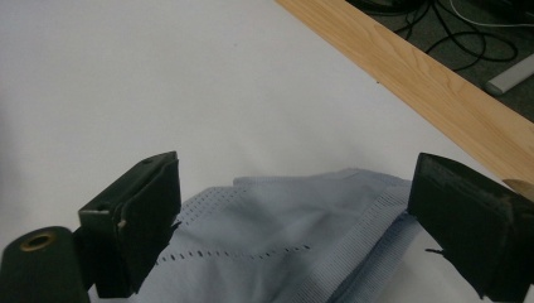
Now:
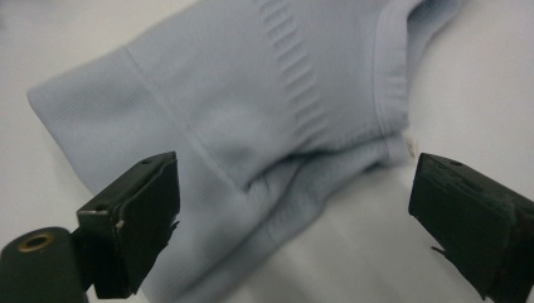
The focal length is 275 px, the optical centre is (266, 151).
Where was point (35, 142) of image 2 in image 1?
out of view
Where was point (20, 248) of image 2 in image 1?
on the gripper
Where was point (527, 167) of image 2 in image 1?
out of view
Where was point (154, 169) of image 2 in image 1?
on the gripper
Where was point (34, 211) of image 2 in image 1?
out of view
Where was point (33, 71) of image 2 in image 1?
out of view
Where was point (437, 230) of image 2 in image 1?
on the gripper
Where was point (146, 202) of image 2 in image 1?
on the gripper
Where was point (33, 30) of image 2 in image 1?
out of view
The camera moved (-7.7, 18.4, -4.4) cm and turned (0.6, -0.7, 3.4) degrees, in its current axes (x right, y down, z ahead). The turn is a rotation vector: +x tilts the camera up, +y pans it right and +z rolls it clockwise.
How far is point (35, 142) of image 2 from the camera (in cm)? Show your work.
In image 1: out of view, so can't triangulate
Depth: about 17.3 cm
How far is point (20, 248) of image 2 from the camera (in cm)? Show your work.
In image 1: it moves with the camera, so can't triangulate
Depth: about 5.7 cm
